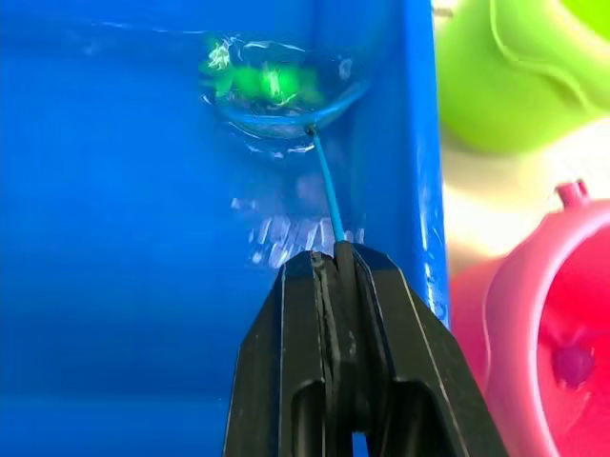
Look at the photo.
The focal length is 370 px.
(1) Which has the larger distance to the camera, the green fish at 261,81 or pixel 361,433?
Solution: green fish at 261,81
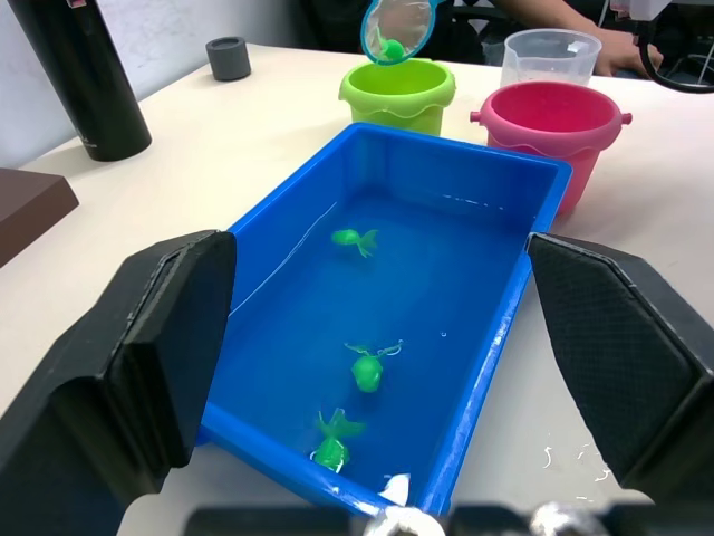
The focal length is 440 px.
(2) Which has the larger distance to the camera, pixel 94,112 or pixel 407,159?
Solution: pixel 94,112
